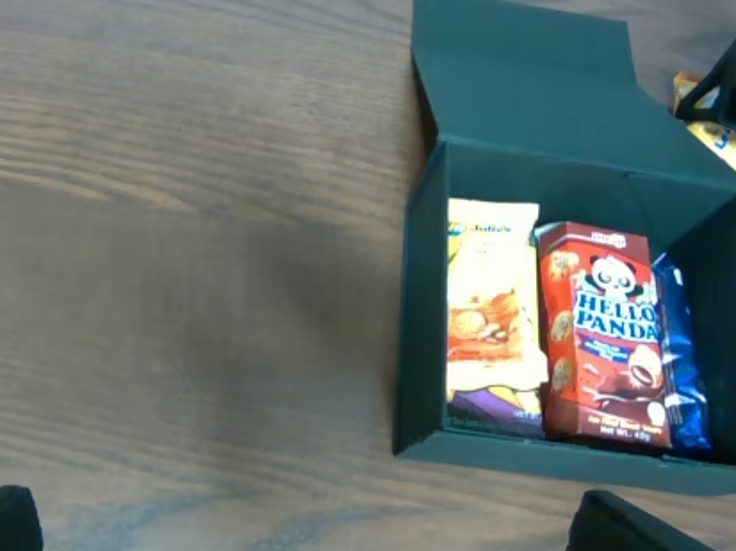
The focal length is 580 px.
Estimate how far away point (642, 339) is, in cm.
34.7
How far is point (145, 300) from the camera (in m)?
0.376
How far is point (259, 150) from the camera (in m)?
0.430
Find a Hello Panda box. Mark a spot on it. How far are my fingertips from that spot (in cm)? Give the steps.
Where the fingertips would meet: at (294, 520), depth ≈ 9.5 cm
Hello Panda box: at (599, 286), depth ≈ 35.8 cm
Ahead = object depth - fingertip depth = 35.8 - 9.5 = 26.3 cm
Right of the fingertips ≈ 18.7 cm
Down from the fingertips ≈ -5.2 cm
Straight-line distance = √(ahead² + right² + down²) = √(26.3² + 18.7² + (-5.2)²) = 32.7 cm
